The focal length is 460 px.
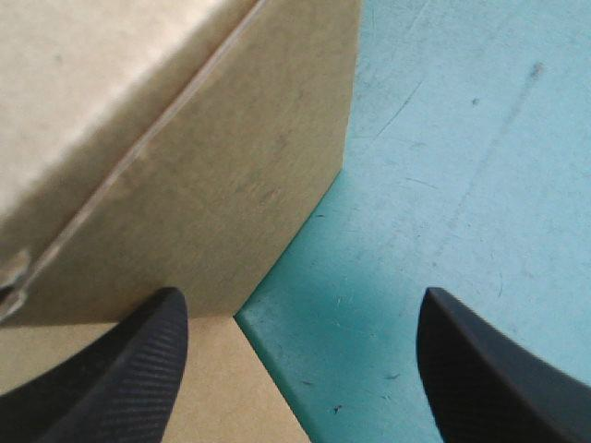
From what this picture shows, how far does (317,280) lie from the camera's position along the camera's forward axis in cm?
25.0

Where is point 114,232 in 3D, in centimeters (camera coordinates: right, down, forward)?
(-3.3, 0.6, 8.5)

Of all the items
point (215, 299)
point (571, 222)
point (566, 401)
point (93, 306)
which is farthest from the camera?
point (571, 222)

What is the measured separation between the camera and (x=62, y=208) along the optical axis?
0.070 meters

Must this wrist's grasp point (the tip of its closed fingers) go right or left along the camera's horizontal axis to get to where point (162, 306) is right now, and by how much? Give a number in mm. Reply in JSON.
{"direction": "left", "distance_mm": 31}

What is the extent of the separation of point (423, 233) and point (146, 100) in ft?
0.666

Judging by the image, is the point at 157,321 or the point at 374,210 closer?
the point at 157,321

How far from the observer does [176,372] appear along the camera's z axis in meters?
0.113

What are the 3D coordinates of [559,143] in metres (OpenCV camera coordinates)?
(0.143, -0.031, 0.249)

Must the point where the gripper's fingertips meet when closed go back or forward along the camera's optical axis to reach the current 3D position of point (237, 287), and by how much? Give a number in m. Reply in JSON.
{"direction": "forward", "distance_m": 0.083}

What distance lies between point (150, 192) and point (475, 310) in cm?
20.5

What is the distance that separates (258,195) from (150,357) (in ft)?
0.211

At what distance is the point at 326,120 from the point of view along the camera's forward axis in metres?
0.164

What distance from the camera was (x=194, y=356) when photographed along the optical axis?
0.248 meters

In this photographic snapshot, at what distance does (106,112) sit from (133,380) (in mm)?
52

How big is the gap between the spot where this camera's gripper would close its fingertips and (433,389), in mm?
37

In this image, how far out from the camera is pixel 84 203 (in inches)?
2.89

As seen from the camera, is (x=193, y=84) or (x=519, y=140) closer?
(x=193, y=84)

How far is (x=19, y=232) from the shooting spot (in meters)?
0.066

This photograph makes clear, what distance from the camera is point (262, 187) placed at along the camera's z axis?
0.479ft

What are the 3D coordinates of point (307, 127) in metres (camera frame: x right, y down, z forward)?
(0.004, -0.024, 0.149)

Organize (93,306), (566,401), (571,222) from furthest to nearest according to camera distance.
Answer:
(571,222) > (93,306) > (566,401)

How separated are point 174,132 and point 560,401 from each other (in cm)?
7.7

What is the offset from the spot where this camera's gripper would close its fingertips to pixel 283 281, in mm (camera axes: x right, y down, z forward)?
(-7, 13, 129)

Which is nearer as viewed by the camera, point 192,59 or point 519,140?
point 192,59

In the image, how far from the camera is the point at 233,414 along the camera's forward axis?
0.795 ft

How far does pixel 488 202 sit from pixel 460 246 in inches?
1.13
